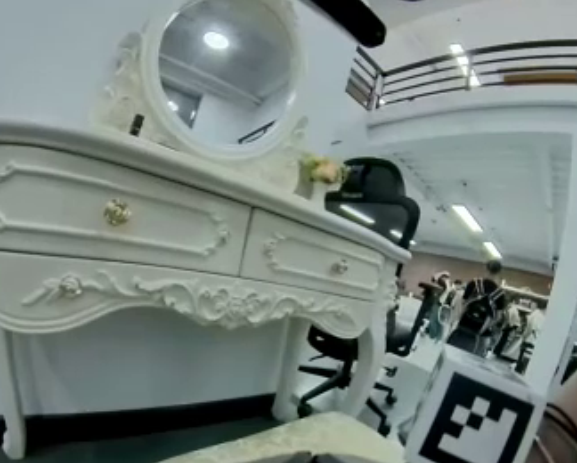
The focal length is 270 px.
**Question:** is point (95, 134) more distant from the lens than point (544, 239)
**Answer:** Nope

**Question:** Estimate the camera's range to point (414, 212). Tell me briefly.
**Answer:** Around 96.1 centimeters.

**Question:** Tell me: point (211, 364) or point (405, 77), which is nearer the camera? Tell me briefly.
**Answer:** Point (211, 364), by the look of it.

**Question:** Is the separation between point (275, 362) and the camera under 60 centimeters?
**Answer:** Nope

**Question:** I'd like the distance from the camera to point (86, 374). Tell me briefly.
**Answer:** Around 61.6 centimeters.

